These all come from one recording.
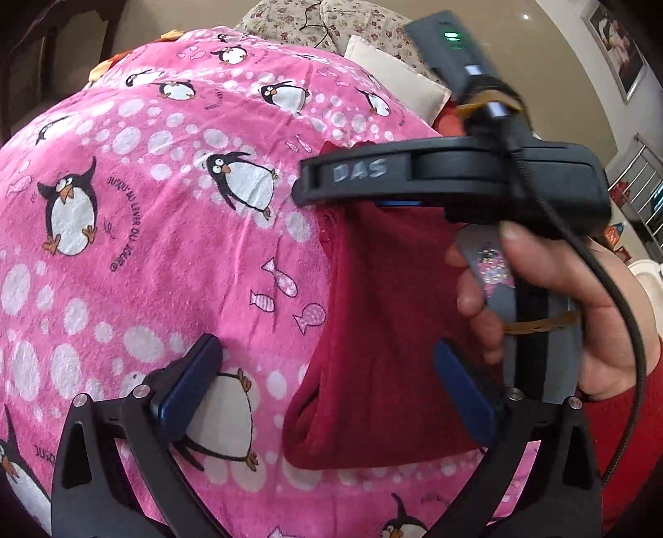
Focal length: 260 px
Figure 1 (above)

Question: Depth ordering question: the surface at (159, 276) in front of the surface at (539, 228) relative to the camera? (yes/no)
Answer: No.

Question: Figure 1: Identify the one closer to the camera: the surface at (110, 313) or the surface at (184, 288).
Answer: surface at (110, 313)

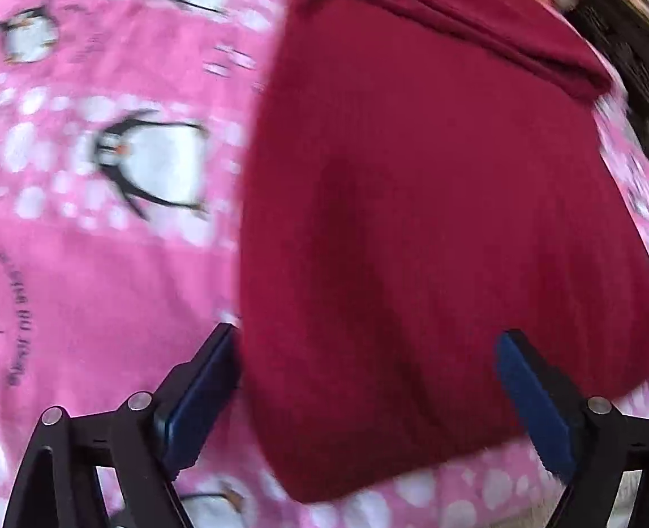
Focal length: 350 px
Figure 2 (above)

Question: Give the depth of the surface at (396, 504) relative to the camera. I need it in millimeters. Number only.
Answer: 106

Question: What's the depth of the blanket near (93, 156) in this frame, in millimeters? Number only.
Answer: 111

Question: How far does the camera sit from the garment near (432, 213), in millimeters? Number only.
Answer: 157

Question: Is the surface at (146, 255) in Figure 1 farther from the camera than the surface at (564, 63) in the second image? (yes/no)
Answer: No.

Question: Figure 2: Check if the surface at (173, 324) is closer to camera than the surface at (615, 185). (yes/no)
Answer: Yes.

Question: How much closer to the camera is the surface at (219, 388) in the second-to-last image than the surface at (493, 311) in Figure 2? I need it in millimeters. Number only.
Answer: 57

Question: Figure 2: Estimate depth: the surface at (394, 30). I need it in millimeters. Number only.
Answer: 209

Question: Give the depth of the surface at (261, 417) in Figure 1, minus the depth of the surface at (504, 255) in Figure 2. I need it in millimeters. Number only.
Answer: -69

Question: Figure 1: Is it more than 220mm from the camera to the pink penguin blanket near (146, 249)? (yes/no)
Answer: No.

